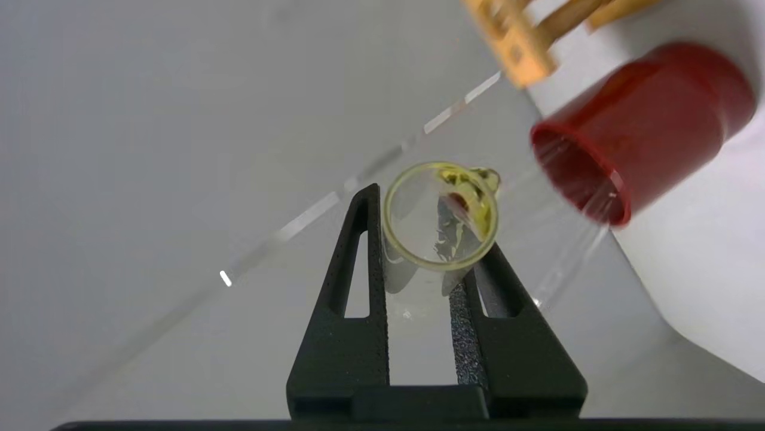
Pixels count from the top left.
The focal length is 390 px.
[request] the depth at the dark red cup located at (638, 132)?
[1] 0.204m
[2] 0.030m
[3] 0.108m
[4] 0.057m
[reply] 1
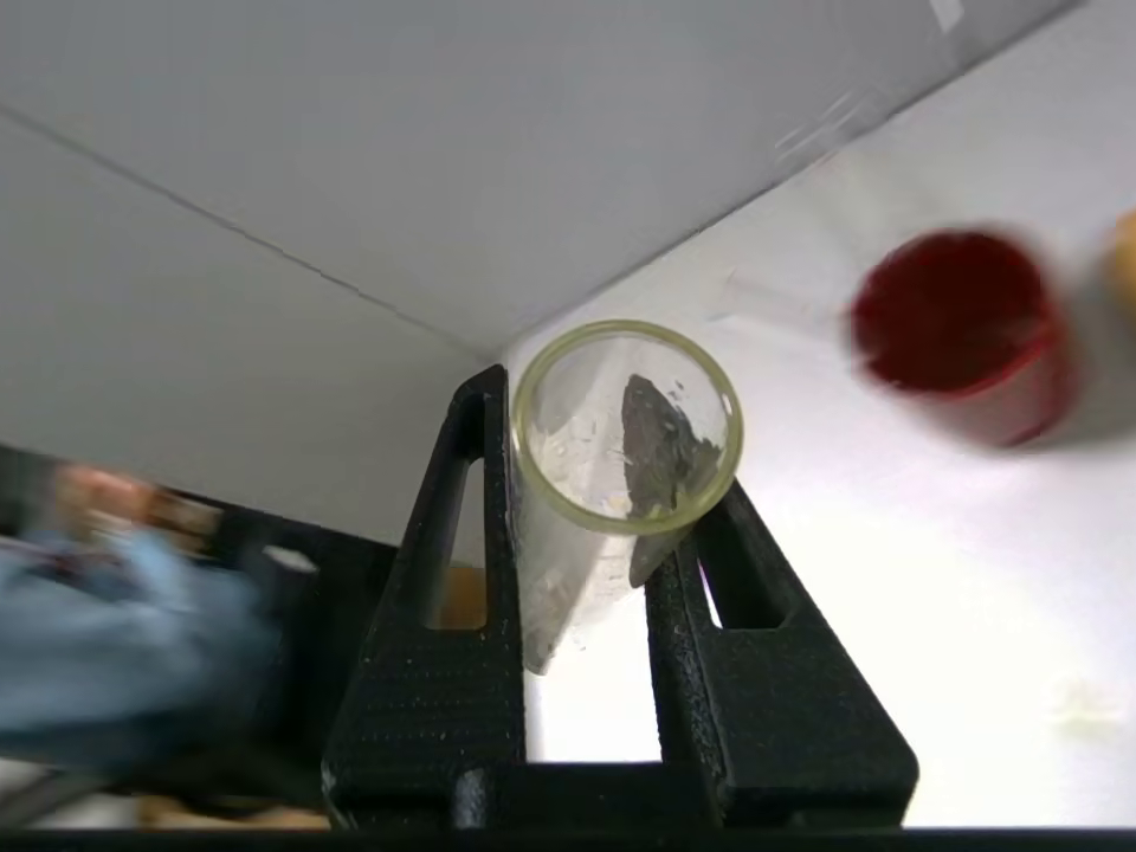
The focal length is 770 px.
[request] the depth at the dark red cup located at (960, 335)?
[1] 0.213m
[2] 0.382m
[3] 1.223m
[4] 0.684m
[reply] 2
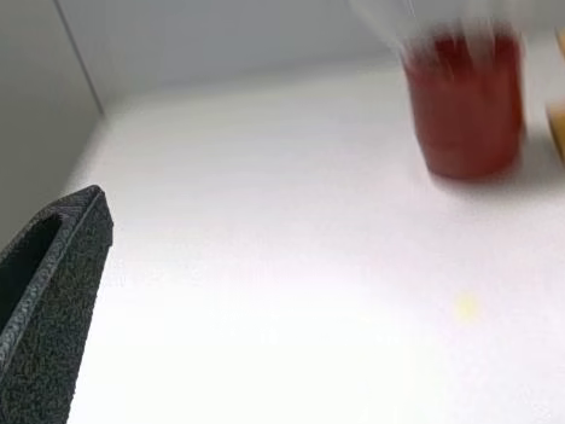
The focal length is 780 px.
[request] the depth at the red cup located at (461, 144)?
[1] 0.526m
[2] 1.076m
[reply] 1
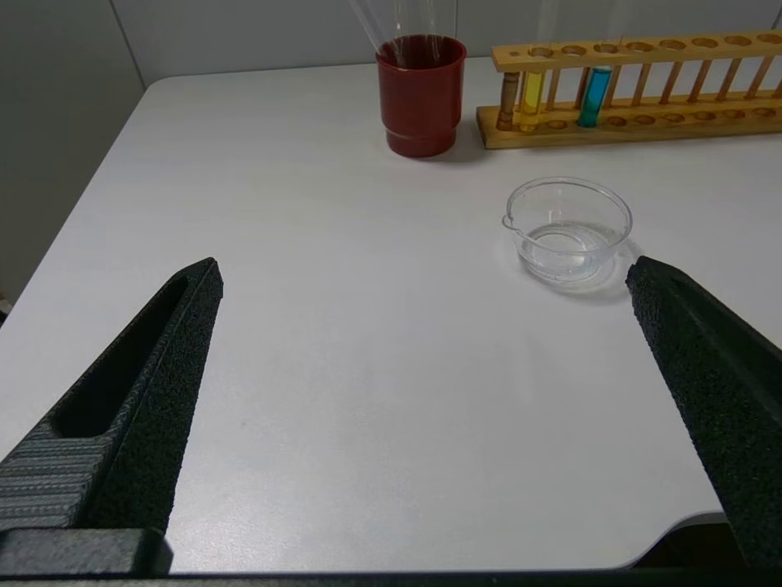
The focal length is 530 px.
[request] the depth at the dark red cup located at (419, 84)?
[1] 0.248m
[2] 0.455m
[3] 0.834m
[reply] 2
